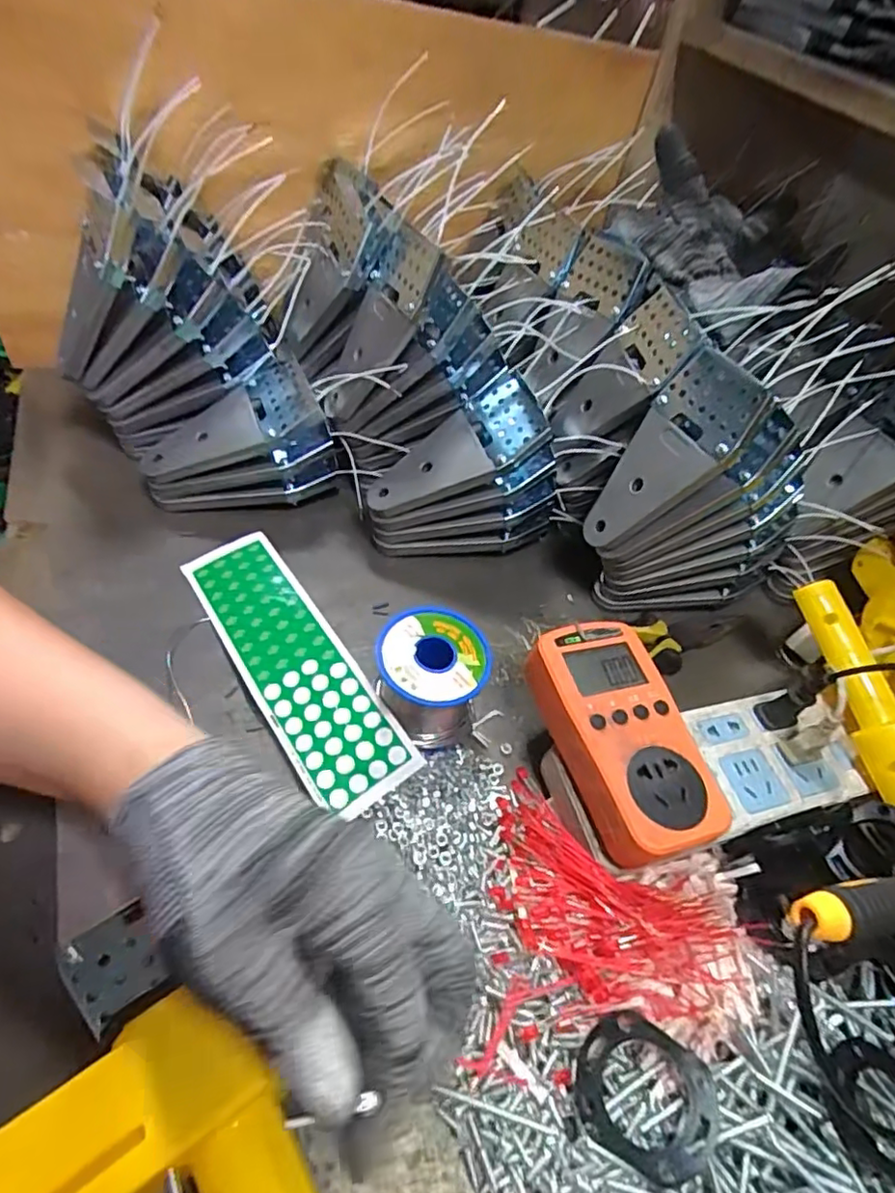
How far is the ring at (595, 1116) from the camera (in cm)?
26.3
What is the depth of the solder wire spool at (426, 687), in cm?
36.3
